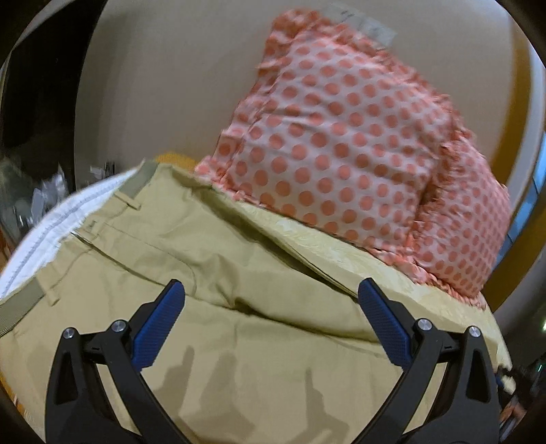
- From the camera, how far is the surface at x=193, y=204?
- The distance from the camera to the surface at x=193, y=204 is 11.8 in.
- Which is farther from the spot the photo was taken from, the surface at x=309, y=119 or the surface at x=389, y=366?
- Between the surface at x=309, y=119 and the surface at x=389, y=366, the more distant from the lens is the surface at x=309, y=119.
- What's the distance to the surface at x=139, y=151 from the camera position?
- The surface at x=139, y=151 lies at roughly 19.3 in from the camera.
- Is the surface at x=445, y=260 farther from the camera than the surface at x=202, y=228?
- Yes.
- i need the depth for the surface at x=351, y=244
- The distance between the lens and the surface at x=351, y=244 is 15.6 in.
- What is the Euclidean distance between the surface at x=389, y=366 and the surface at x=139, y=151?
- Going straight from the surface at x=389, y=366 to the surface at x=139, y=151 covers 28.4 in.
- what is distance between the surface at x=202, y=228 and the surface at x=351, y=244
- The straight-line distance between the surface at x=202, y=228 and the surface at x=351, y=244 is 11.3 in.
